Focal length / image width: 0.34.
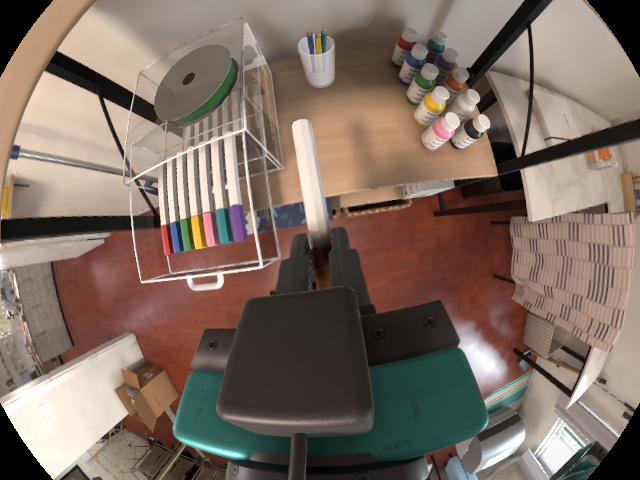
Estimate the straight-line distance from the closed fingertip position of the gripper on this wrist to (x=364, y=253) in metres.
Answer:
1.004

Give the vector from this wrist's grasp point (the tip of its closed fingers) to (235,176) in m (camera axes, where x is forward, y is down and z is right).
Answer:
(0.087, -0.083, -0.106)

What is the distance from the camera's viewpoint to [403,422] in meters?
0.037

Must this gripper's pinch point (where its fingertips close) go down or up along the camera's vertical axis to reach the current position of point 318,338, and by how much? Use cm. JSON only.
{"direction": "down", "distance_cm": 1.6}

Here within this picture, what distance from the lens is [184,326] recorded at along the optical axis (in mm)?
1268

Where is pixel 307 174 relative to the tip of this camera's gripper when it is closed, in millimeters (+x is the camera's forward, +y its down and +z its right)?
(-7, -52, -11)

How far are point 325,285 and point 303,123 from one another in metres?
0.124

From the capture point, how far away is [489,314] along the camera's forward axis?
42.64 inches

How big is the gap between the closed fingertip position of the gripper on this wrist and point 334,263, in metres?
0.044

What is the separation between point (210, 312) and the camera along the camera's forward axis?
1.237m

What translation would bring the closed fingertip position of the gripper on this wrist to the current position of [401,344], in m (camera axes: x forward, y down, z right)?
(-0.101, 0.027, 0.023)

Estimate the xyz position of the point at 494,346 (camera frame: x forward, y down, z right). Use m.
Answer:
(1.088, 0.785, 1.287)

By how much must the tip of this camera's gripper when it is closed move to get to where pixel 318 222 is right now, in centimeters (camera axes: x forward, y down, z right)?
(-0.7, -1.7, -0.3)

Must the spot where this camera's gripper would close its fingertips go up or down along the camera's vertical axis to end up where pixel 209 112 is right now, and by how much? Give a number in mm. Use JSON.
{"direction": "up", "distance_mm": 142}

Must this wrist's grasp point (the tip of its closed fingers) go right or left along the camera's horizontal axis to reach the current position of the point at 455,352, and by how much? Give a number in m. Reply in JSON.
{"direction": "right", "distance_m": 0.038}

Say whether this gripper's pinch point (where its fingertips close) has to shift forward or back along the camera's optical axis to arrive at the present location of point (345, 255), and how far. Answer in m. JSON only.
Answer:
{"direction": "back", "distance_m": 0.040}

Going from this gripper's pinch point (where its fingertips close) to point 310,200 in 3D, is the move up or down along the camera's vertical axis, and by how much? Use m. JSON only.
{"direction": "up", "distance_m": 0.033}

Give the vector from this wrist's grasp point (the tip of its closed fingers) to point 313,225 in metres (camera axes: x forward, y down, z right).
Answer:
(-0.006, -0.015, -0.006)
